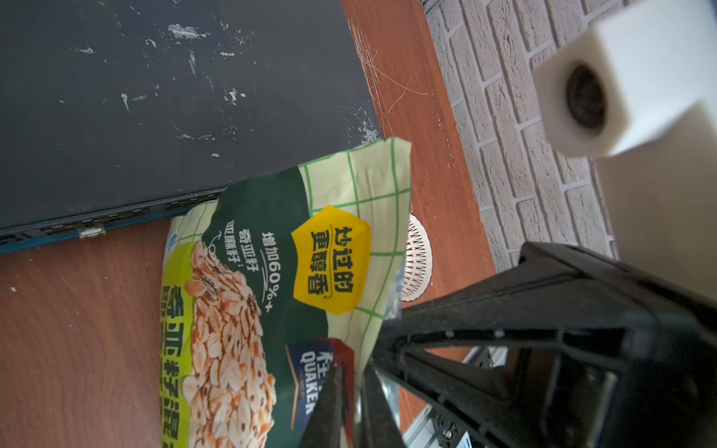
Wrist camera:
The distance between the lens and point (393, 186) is 10.8 centimetres.
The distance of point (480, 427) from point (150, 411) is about 24.3 centimetres.
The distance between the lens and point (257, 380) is 12.6 centimetres.
